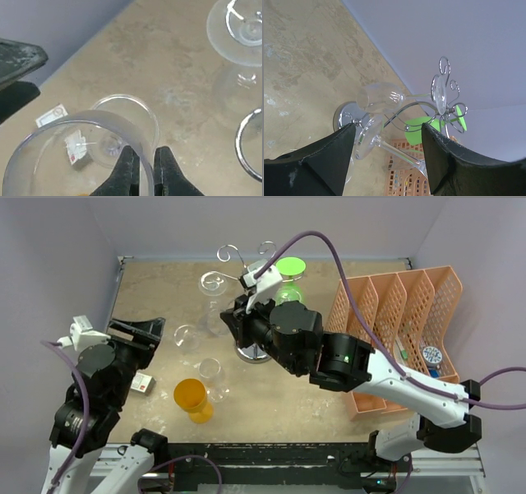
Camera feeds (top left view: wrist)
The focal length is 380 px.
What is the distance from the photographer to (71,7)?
0.775 meters

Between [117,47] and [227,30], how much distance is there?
19.59 inches

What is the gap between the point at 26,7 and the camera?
70.4 cm

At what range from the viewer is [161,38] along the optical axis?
2.463 ft

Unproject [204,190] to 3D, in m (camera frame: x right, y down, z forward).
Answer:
(0.110, 0.140, 0.565)

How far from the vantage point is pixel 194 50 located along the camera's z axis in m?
0.716

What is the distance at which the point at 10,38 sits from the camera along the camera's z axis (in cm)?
70.7

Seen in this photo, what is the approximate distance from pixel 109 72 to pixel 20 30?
17.9 cm

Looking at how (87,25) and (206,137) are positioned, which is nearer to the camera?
(206,137)

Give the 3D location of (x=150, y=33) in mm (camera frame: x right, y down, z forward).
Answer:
(40, -128, 764)

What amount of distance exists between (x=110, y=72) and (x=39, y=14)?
0.560 feet

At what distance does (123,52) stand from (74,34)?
12.8cm

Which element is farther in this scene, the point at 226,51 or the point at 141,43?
the point at 141,43

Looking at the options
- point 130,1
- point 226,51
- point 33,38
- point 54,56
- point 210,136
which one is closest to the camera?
point 226,51

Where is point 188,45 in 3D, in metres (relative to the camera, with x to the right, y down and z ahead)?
(0.110, -0.100, 0.726)

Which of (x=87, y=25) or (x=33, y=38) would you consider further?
(x=87, y=25)

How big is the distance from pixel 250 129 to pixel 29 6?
0.445 metres

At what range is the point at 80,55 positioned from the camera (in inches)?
30.60

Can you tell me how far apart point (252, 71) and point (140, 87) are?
0.202 m

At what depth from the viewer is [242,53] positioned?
10.55 inches

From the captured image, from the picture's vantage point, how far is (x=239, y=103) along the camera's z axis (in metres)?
0.632

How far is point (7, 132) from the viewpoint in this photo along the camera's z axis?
2.348 ft

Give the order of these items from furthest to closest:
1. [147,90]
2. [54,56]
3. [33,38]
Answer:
[54,56], [33,38], [147,90]
